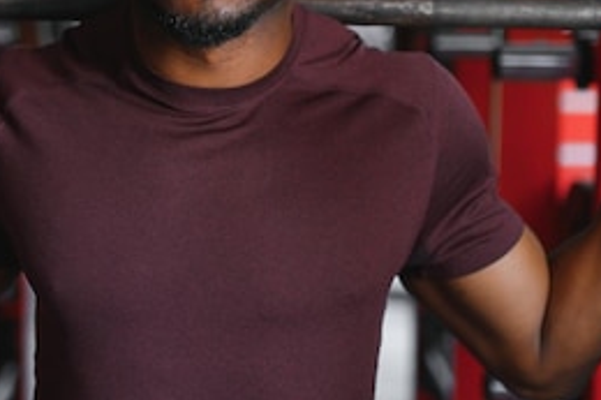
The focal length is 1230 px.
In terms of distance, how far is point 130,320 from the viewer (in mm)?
1196

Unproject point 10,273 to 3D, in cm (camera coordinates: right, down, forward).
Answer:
(-32, 8, 137)

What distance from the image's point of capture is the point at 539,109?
7.35ft

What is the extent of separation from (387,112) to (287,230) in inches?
6.6

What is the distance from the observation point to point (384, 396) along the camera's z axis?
4286mm

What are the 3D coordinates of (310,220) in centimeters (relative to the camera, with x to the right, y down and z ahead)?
(1, 2, 122)

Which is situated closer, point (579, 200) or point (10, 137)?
point (10, 137)

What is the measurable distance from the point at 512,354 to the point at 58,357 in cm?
50

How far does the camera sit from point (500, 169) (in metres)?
2.23

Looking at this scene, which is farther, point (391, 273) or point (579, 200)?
point (579, 200)

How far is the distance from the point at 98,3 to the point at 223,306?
350mm

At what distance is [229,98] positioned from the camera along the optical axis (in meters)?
1.24

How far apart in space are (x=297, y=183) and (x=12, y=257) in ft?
1.14

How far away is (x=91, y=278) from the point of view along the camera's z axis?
119cm

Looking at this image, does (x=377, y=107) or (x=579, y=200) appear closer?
(x=377, y=107)

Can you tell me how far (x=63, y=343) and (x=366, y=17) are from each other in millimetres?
462

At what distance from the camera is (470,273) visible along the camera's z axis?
4.39 ft

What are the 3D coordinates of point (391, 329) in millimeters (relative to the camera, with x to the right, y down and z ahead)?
(366, 519, 5042)

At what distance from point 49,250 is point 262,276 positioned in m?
0.21

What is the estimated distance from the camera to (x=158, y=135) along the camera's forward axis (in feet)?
4.01

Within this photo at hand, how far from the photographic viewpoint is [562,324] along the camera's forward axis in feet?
4.52
